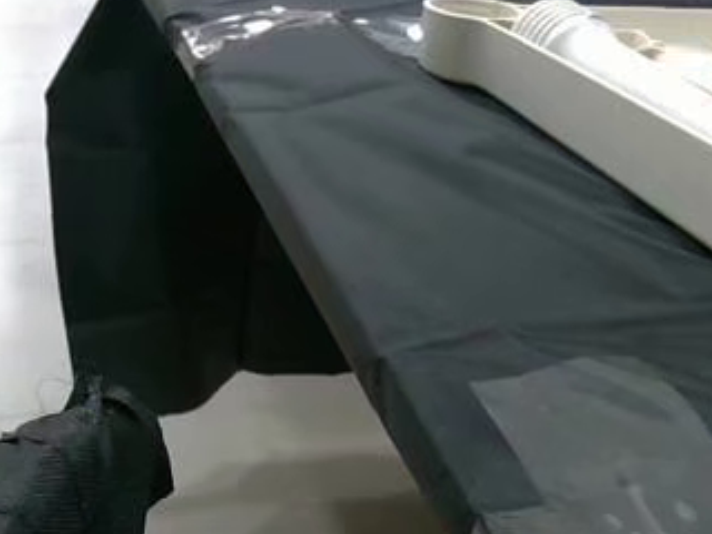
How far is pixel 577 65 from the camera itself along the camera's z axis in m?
0.45

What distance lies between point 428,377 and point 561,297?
7.1cm

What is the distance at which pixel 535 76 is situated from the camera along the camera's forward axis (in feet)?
1.48

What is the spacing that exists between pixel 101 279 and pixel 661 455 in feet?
2.20

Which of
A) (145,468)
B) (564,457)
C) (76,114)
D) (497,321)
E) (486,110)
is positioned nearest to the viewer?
(145,468)

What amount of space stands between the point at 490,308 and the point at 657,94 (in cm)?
16.8

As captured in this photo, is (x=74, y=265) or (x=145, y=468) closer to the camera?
(x=145, y=468)

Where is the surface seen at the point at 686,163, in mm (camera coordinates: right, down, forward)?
(132, -41, 358)

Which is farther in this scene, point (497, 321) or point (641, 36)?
point (641, 36)

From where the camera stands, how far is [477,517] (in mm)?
208

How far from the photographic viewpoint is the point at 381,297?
0.29 m

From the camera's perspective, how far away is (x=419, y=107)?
45.4 cm

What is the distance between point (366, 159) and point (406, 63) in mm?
146

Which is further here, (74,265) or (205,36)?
(74,265)

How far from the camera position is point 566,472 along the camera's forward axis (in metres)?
0.22

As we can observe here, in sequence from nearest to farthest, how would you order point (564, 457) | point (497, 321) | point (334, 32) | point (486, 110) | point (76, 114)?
point (564, 457)
point (497, 321)
point (486, 110)
point (334, 32)
point (76, 114)

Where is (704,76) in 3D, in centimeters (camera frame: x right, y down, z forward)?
(16.7, -9.1, 43.2)

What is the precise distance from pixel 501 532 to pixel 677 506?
0.152 ft

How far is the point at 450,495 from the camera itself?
21.9cm

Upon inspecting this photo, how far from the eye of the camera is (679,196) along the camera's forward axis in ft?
1.18

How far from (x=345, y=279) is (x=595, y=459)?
107 millimetres

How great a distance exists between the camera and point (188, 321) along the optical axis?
2.839 feet

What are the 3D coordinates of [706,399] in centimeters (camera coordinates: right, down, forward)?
(10.1, 3.8, 25.5)
